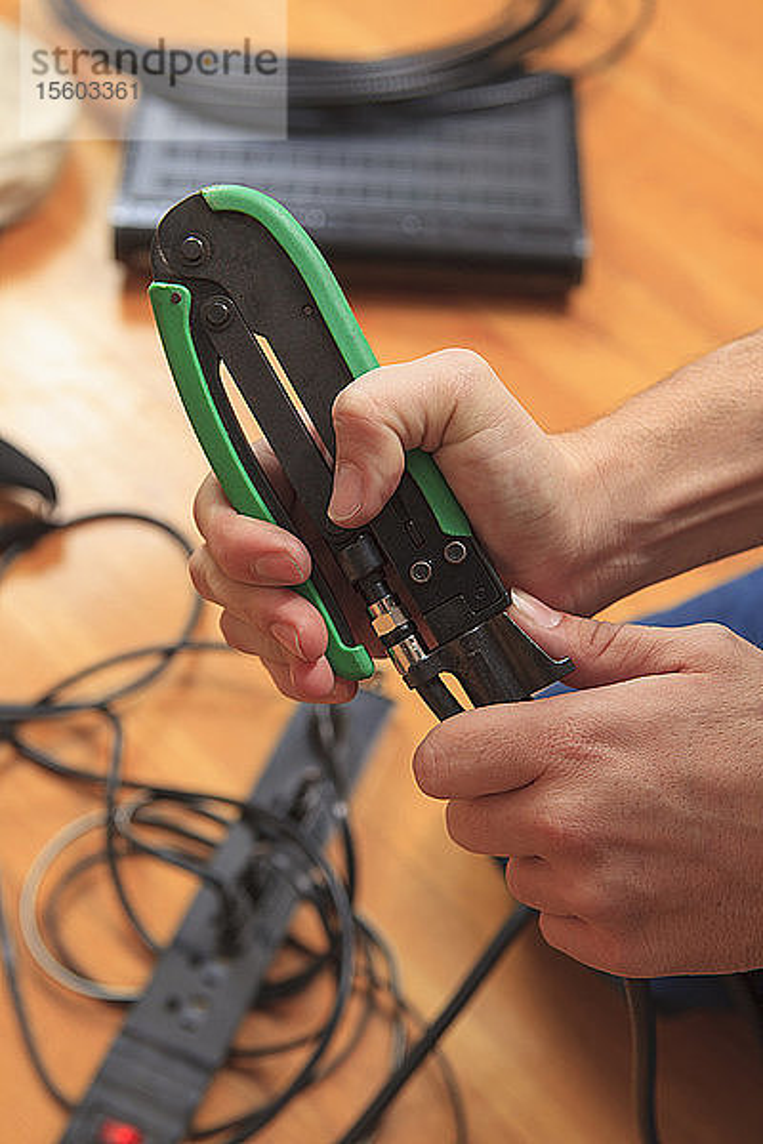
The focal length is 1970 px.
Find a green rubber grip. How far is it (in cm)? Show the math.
Pixel: (226, 454)
Endpoints: (149, 286), (348, 675)
Apparent span = √((348 - 149)² + (675 - 286)²) = 437 px
Real span ≈ 13.2 cm
Depth = focal length · real span / apparent span = 1970 · 13.2 / 437 = 59.5 cm
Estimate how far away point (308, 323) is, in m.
0.585
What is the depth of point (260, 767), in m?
0.761
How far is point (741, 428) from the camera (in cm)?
71.3
